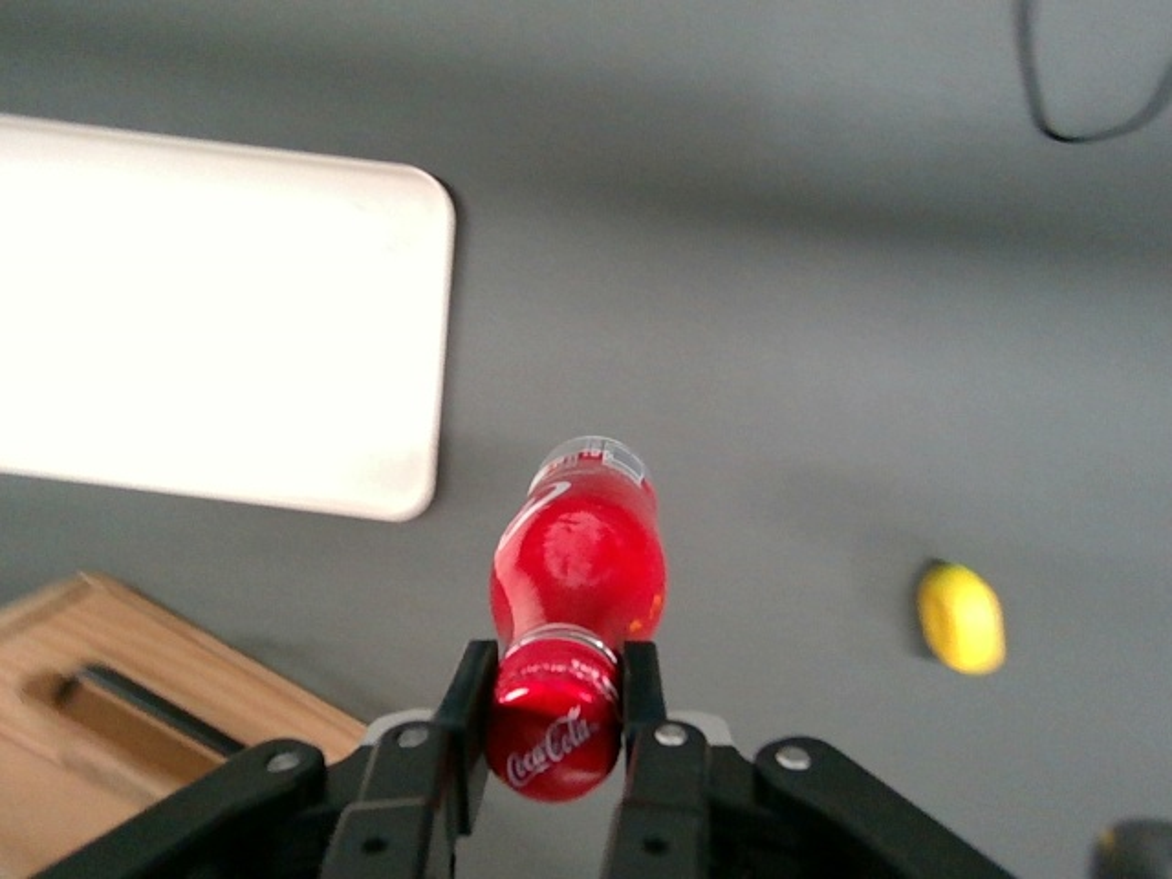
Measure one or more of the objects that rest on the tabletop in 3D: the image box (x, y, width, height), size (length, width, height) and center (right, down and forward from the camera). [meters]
- yellow lemon: [917, 562, 88, 112], [0.079, 0.051, 0.050], [0.291, 0.136, 0.550] m

